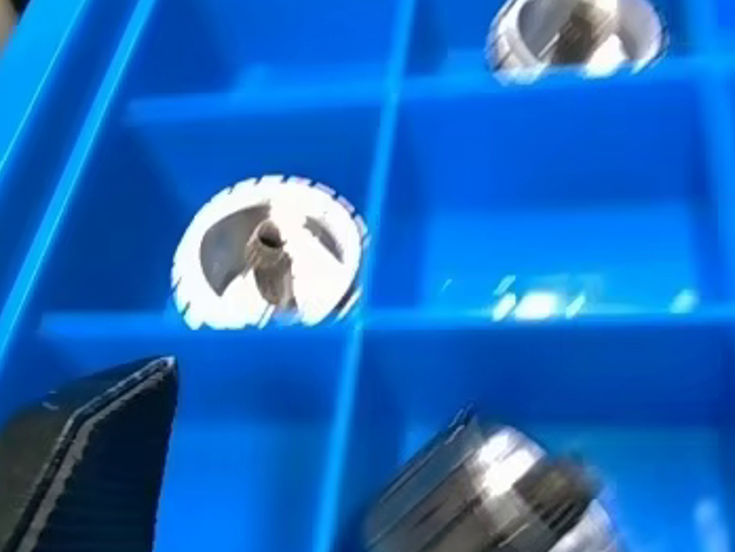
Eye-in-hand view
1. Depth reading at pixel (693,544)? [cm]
13 centimetres.
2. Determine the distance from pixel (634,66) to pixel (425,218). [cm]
5 centimetres.
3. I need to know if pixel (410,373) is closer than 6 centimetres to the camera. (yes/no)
No.
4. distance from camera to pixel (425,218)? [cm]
17 centimetres.
